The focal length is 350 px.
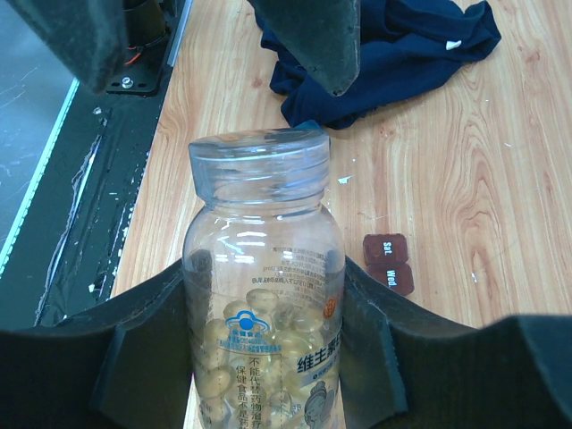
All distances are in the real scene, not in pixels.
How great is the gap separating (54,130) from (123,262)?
203mm

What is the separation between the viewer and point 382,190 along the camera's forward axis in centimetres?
37.3

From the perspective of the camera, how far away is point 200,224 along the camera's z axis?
95 mm

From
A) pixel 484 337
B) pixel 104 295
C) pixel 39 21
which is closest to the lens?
pixel 484 337

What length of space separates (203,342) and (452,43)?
42.9 cm

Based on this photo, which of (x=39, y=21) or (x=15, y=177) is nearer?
(x=39, y=21)

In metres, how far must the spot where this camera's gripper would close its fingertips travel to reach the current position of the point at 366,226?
0.228

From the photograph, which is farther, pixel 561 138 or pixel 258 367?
pixel 561 138

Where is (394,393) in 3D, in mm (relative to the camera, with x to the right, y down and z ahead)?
(20, 33, 62)

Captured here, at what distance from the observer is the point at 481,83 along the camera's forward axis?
42.6 centimetres

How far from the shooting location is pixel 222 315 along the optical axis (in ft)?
0.300

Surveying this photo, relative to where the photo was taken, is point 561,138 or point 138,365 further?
point 561,138

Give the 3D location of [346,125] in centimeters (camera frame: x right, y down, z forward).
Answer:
(7.3, -10.1, 40.3)

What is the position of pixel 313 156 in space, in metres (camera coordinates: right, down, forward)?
(0.007, -0.014, 0.086)

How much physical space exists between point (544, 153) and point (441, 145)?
0.368 ft

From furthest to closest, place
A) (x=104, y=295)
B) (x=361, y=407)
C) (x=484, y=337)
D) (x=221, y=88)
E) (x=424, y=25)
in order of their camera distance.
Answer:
(x=221, y=88)
(x=424, y=25)
(x=104, y=295)
(x=361, y=407)
(x=484, y=337)

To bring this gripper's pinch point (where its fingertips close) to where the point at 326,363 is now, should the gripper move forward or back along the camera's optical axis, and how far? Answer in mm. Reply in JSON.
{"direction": "back", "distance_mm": 48}

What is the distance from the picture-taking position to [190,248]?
9.8 cm

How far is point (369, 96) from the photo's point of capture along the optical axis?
0.383 m

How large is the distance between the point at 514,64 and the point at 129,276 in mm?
521

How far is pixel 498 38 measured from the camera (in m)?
0.424

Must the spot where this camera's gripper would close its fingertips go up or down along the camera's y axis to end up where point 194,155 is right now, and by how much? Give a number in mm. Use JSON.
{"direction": "up", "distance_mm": 34}

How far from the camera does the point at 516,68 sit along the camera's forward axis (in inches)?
17.06

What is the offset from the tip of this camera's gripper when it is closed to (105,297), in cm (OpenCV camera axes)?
(-16.9, 6.4, 19.1)

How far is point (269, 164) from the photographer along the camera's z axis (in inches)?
3.22

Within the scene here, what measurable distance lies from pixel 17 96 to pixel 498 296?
0.605 metres

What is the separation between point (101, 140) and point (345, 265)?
0.392 m
